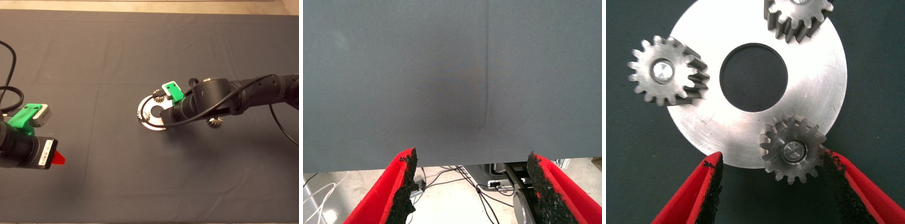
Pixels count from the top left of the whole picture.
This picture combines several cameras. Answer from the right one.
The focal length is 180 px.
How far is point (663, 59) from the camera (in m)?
0.104
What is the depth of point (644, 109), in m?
0.139
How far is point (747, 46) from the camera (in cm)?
13.2
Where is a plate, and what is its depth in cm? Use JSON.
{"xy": [746, 28], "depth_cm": 12.6}
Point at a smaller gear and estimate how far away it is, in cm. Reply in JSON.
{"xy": [793, 149], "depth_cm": 9.8}
